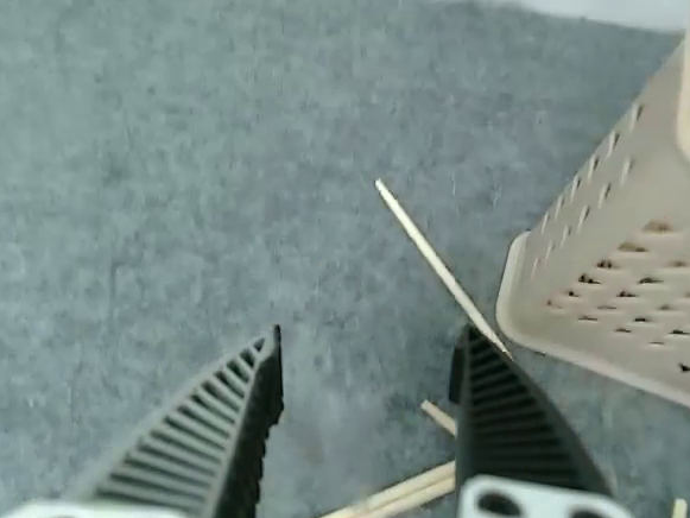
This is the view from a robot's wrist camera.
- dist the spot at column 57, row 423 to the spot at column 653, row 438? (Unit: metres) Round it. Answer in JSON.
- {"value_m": 0.27}
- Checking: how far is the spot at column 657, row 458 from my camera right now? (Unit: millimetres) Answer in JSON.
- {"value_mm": 258}
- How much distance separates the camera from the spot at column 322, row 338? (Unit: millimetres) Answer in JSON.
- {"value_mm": 264}
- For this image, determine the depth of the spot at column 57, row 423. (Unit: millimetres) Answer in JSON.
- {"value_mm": 240}
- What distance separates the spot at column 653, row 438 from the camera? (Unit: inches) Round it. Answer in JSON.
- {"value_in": 10}
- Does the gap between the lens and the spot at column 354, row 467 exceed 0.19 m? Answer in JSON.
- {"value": true}
